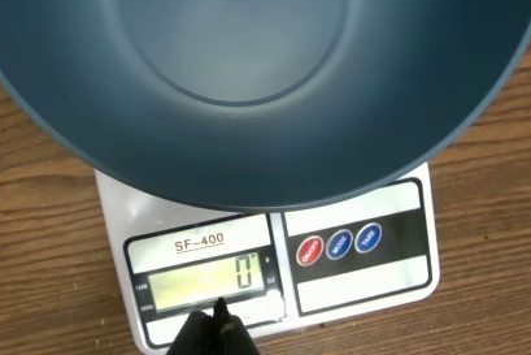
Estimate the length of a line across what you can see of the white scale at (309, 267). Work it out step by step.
Real span ≈ 15.3 cm
Edge pixels: (115, 265), (436, 233)
Apparent span = sqrt((436 - 115)^2 + (265 - 233)^2) = 323 px
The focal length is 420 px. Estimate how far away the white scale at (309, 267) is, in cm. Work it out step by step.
Depth = focal length * real span / apparent span = 420 * 15.3 / 323 = 19.9 cm
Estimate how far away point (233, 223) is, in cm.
19.4
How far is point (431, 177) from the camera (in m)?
0.220
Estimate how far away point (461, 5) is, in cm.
13.9
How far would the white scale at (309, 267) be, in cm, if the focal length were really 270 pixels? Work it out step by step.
Depth = focal length * real span / apparent span = 270 * 15.3 / 323 = 12.8 cm
